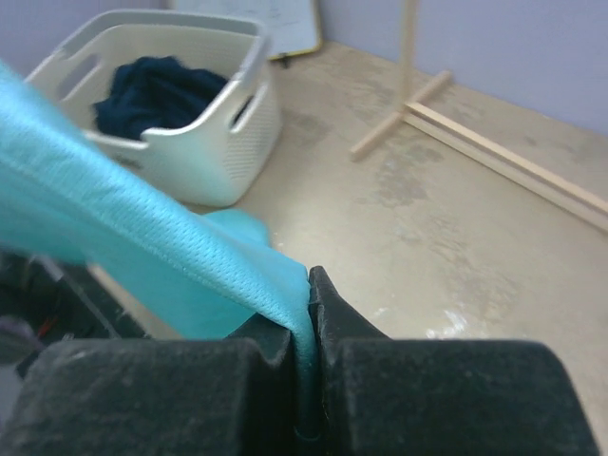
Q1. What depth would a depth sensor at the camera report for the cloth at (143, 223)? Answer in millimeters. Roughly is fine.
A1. 93 millimetres.

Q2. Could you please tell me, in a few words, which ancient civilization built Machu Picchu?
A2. The Inca civilization.

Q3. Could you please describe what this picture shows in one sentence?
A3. A dark gripper pinches a piece of turquoise fabric above a beige, stained-looking floor, with a white basket containing dark fabric and a wooden stand in the background.

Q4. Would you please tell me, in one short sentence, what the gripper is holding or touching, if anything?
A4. The gripper is holding a piece of turquoise fabric.

